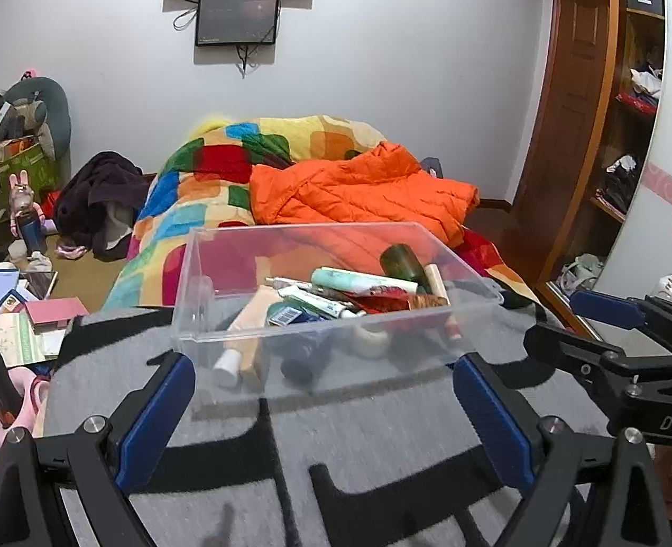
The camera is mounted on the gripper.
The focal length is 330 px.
For this image, determine the depth of the beige tube at pixel (246, 331). Answer: 19.0 cm
Compute the norm of the vector from the beige tube at pixel (246, 331) to the spot at (482, 346). Answer: 24.1 cm
Which is the closer of the two, the patchwork quilt at pixel (219, 177) or the mint tube at pixel (362, 281)? Answer: The mint tube
Answer this for the image: the spot at (140, 270) closer to the camera than the spot at (241, 157)? Yes or no? Answer: Yes
What distance separates the spot at (374, 184) from the camera? Answer: 71.3 cm
